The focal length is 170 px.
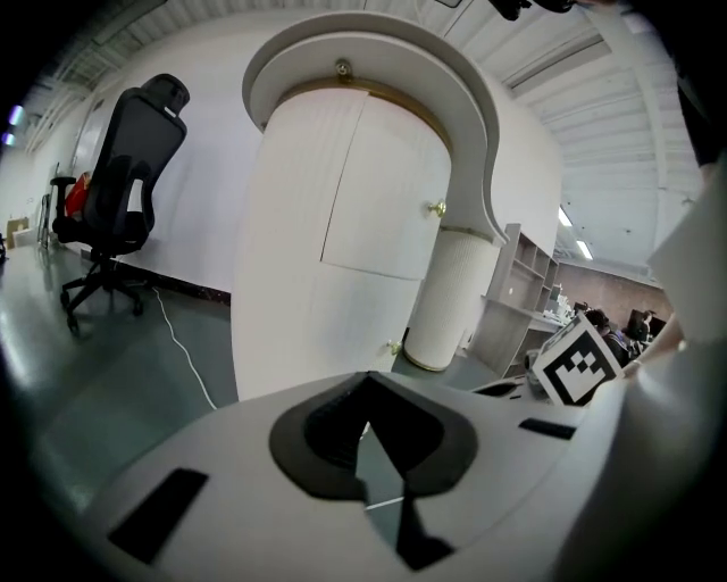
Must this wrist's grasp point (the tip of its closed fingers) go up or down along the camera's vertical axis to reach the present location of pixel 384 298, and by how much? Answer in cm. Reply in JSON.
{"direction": "up", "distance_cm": 4.6}

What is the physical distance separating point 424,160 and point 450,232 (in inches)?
24.05

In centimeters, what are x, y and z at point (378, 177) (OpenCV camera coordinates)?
(1.7, -12.8, 16.9)

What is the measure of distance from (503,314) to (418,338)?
676mm

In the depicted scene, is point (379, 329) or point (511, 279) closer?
point (379, 329)

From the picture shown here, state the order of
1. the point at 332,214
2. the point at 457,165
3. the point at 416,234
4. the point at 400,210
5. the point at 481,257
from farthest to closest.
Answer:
the point at 481,257, the point at 457,165, the point at 416,234, the point at 400,210, the point at 332,214

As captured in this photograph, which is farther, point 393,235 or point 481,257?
point 481,257

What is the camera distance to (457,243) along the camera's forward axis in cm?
68.0

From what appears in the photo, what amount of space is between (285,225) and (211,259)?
0.921 m

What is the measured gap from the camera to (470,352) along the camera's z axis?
3.487 ft

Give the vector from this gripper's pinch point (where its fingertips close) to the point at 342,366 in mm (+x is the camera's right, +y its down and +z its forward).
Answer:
(-38, 52, 121)

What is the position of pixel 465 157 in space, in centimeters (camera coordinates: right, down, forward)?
(21.2, -28.2, 27.1)

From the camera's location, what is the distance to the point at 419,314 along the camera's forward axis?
823 millimetres

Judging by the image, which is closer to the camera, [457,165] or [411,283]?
[411,283]

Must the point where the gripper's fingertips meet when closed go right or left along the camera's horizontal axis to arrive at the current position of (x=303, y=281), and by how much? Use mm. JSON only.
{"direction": "left", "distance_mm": 75}

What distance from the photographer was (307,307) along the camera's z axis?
195 mm

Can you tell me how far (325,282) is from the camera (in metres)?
0.190

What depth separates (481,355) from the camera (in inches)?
40.99

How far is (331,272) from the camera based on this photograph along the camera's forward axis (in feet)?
0.617

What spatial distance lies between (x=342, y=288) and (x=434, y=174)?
0.204m

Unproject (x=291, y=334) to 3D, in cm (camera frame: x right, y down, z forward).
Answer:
(-9.1, 5.3, 20.4)

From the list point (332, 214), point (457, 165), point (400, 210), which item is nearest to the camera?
point (332, 214)

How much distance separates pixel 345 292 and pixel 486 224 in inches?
24.34

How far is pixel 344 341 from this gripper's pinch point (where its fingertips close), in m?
0.115

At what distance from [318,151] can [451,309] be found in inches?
29.99

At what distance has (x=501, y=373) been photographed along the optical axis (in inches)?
33.65

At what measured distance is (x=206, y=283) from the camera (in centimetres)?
75.3
